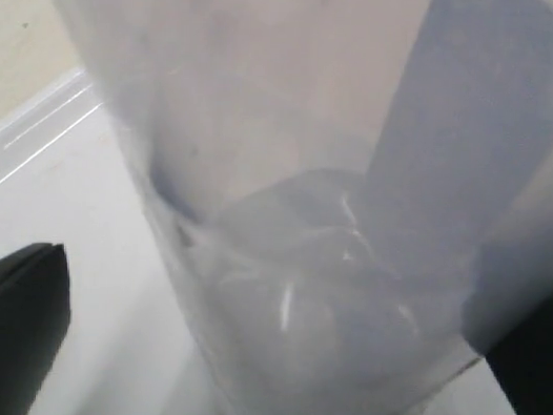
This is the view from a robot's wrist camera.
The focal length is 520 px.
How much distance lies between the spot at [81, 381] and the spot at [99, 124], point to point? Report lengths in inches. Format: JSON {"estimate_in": 4.0}
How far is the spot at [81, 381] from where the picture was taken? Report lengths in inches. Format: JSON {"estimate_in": 6.1}
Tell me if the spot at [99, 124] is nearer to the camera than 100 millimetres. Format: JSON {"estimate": false}
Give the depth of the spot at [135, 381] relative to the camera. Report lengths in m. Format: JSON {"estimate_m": 0.154}
